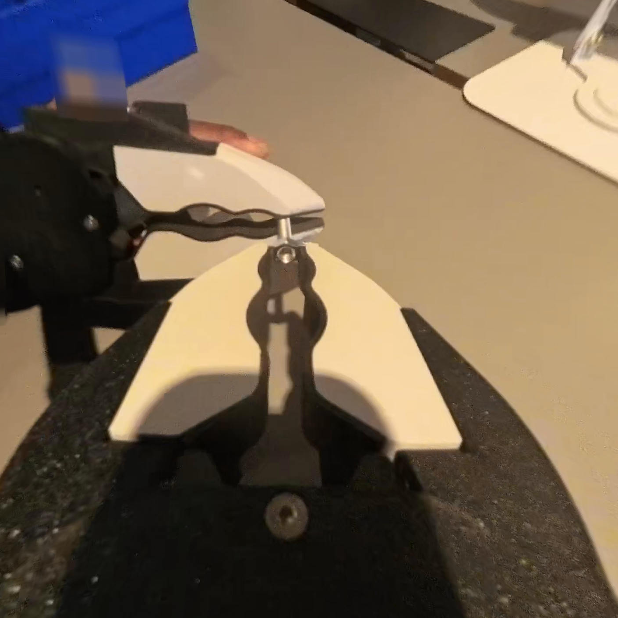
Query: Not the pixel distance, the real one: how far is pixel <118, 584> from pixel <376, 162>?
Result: Straight line: 29.6 cm.
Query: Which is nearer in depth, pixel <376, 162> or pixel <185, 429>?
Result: That would be pixel <185, 429>.
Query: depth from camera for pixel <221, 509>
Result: Somewhere near 5.2 cm.
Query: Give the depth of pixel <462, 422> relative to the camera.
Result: Looks like 7.0 cm.
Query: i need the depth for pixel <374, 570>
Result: Its depth is about 4.9 cm.
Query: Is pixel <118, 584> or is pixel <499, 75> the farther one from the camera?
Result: That's pixel <499, 75>.
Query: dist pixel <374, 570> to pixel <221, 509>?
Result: approx 2.1 cm
